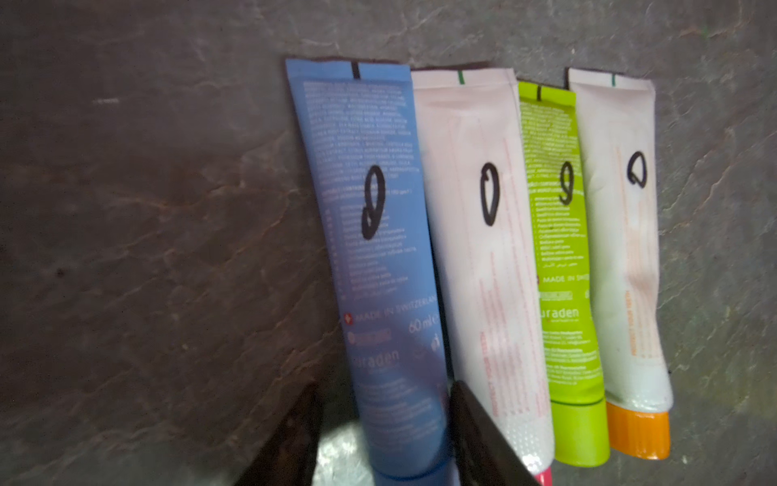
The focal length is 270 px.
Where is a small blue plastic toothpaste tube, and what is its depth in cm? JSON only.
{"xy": [354, 107], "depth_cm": 9.4}
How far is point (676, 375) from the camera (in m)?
0.17
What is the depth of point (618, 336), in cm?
12.0
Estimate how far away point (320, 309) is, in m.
0.10
